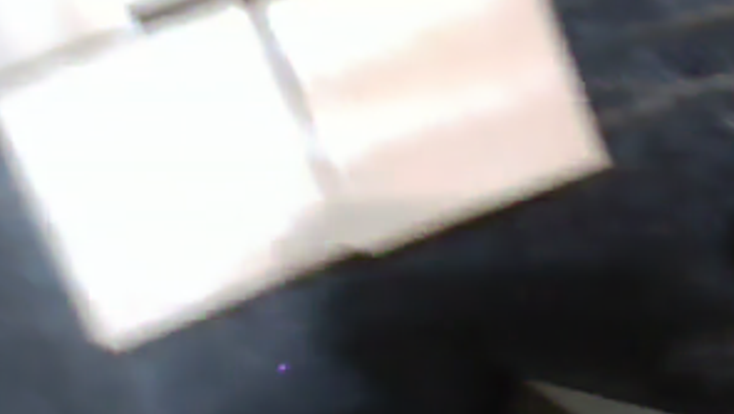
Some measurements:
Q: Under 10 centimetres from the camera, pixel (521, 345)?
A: no
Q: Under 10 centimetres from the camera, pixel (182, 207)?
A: no
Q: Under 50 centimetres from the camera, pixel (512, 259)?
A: yes
